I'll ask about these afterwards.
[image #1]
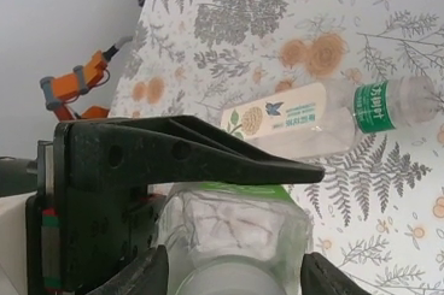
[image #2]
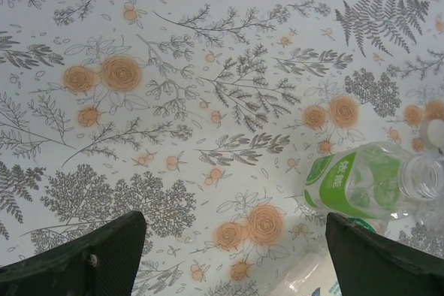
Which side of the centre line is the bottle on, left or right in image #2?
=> Right.
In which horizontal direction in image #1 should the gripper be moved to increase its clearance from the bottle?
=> Left.
